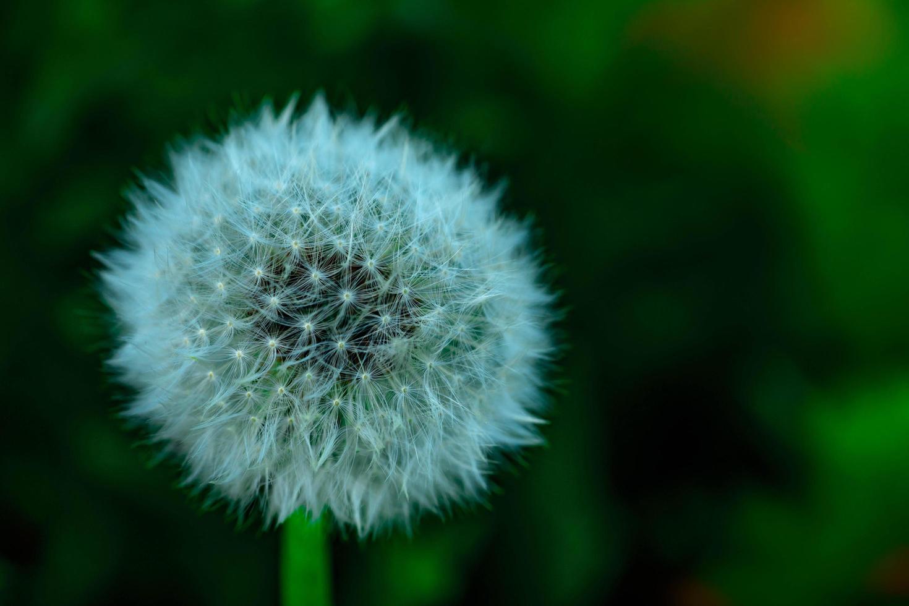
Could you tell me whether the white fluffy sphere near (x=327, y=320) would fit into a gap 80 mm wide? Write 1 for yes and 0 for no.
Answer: 1
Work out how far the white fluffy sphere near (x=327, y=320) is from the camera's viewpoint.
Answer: 96 mm from the camera.
